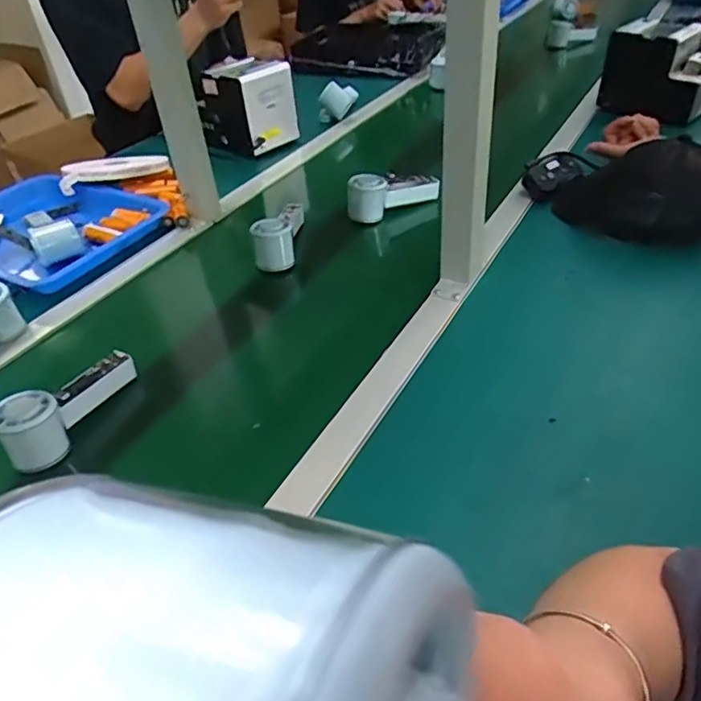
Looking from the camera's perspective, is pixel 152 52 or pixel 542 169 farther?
pixel 542 169

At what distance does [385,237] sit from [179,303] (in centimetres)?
40.3

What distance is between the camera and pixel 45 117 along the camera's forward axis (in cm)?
227.3

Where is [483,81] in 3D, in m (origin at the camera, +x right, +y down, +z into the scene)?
(0.129, -0.262, 0.558)

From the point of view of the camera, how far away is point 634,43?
0.987m

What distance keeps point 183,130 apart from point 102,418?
0.448 m

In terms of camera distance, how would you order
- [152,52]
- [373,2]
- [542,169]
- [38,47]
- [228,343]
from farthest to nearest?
[38,47] > [373,2] > [228,343] > [542,169] > [152,52]

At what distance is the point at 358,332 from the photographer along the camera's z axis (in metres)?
1.072

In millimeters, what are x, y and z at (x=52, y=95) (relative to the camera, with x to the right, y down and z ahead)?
(-1236, -1059, 2377)

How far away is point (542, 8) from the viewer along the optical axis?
1.696 m

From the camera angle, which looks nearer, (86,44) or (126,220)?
(126,220)

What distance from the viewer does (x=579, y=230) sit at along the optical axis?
32.30 inches

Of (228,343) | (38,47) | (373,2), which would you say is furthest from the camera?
(38,47)

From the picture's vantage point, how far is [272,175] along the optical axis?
106.0 cm

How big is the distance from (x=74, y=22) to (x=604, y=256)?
1.117 metres

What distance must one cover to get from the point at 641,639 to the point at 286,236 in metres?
0.610

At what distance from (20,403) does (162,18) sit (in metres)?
0.513

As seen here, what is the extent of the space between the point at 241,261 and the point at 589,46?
108.5 cm

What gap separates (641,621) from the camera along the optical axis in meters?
0.300

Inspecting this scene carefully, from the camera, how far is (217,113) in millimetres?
1066

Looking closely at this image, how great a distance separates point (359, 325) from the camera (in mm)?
1061

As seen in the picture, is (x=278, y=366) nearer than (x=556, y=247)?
No

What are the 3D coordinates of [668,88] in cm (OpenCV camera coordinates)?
(59.7, -49.3, 107.5)
